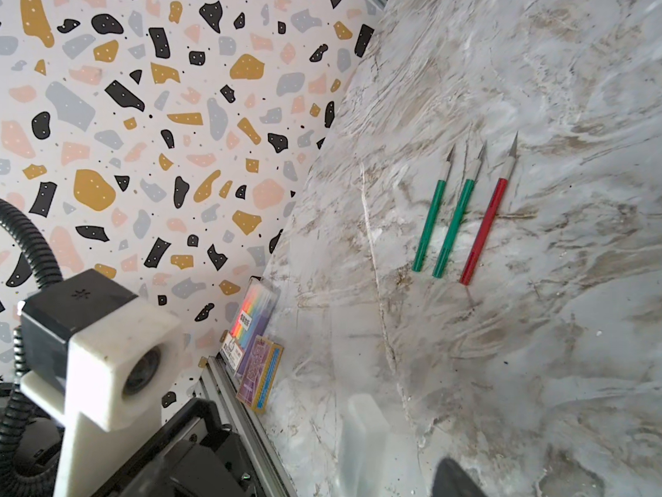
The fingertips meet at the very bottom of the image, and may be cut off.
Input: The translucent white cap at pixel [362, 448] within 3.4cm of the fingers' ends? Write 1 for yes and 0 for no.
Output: 1
